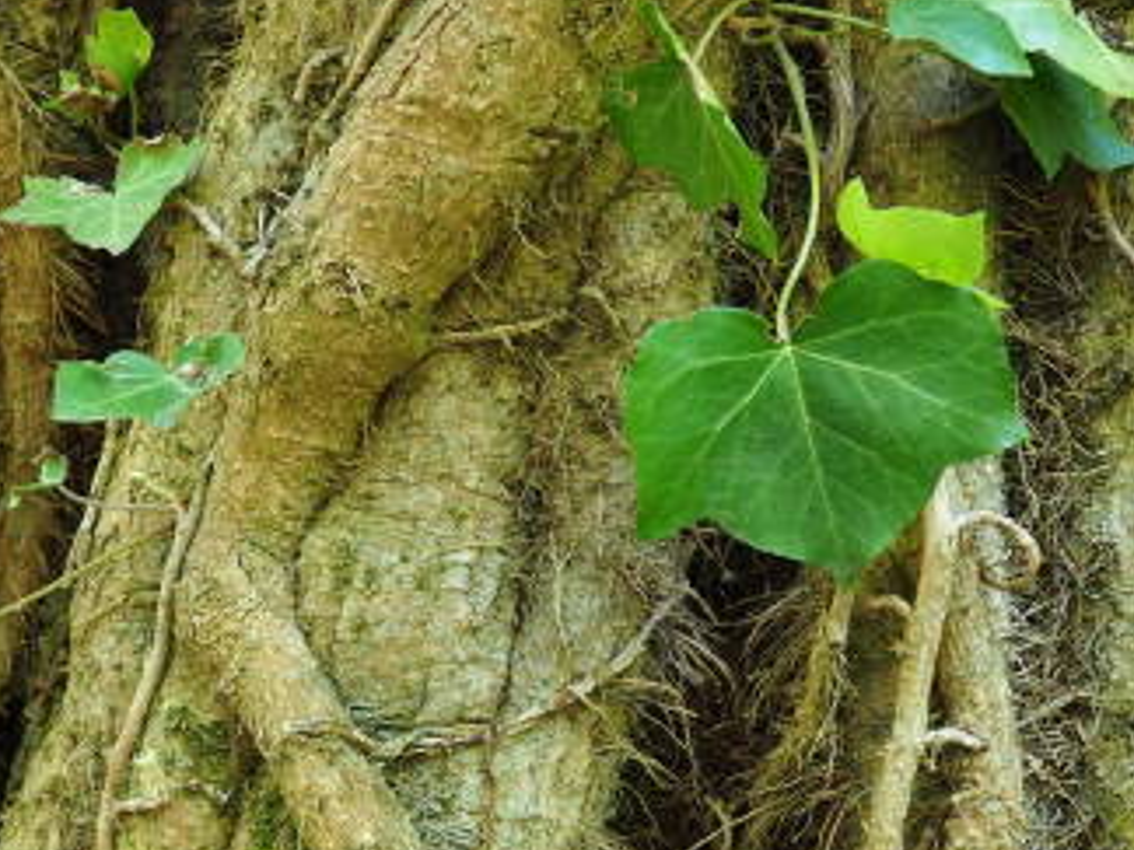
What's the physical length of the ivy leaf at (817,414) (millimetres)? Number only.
76
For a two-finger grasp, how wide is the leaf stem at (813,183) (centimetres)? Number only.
0.2
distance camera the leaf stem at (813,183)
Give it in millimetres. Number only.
553
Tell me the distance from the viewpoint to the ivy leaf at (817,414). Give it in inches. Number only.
19.8
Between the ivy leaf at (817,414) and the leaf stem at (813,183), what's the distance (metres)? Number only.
0.072
